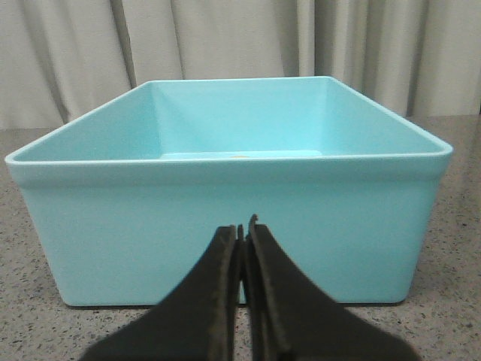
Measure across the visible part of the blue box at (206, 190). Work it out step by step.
Actual size ≈ 21.8 cm
Edge pixels: (22, 193), (437, 188)
Size in pixels = sqrt((437 - 22)^2 + (193 - 188)^2) = 415 px
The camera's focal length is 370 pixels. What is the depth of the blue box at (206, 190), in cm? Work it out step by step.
Depth = focal length * actual size / size in pixels = 370 * 21.8 / 415 = 19.4 cm
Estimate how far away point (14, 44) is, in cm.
63.2
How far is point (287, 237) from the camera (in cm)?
20.8
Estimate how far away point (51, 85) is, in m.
0.669
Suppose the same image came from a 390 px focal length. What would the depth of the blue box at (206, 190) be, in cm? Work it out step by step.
Depth = focal length * actual size / size in pixels = 390 * 21.8 / 415 = 20.5 cm
